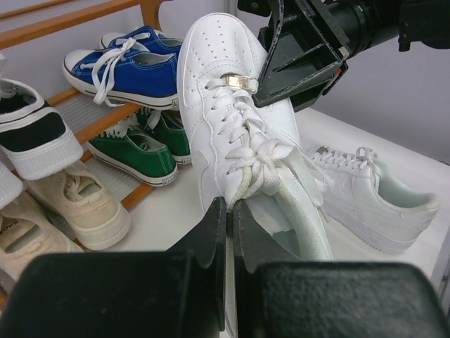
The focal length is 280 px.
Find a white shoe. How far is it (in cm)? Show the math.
Pixel: (387, 214)
Endpoints: (307, 152), (420, 233)
Apparent span = √((420 − 307)² + (233 − 152)²) = 139 px
Physical span ≈ 21.3 cm
Depth = focal length × physical span ÷ apparent span = 280 × 21.3 ÷ 139 = 42.9 cm
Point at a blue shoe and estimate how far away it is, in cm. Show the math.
Pixel: (125, 73)
Endpoints: (119, 100), (123, 44)
Apparent span = √((123 − 119)² + (100 − 44)²) = 56 px
Physical span ≈ 8.8 cm
Depth = focal length × physical span ÷ apparent span = 280 × 8.8 ÷ 56 = 44.0 cm
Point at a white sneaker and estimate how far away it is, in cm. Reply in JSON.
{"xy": [247, 156], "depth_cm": 15.2}
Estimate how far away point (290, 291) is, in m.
0.031
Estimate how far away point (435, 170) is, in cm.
56.5
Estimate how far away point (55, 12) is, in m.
0.405
